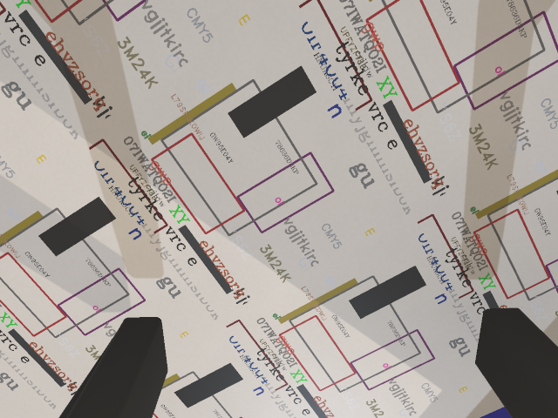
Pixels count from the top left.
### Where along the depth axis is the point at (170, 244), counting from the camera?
9.9 cm

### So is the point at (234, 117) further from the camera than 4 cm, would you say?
yes

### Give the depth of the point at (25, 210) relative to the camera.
9.7 cm

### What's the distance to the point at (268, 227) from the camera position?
9.8 cm

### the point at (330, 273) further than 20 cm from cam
no

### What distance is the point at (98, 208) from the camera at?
9.7 cm

